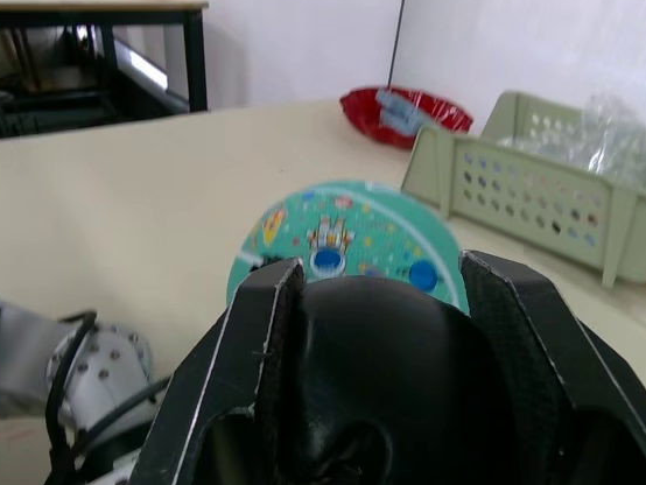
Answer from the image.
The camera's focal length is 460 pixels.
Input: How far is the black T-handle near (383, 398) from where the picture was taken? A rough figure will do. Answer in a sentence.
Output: It's 6 centimeters away.
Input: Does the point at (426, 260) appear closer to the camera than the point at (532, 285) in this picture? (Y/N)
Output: N
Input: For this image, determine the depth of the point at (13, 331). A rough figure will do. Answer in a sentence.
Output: I'd estimate 27 centimeters.
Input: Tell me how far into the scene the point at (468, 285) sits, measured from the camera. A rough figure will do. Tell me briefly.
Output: Estimated at 9 centimeters.
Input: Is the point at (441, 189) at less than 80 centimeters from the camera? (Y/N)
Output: Y
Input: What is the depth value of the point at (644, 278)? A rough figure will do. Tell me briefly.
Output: About 46 centimeters.
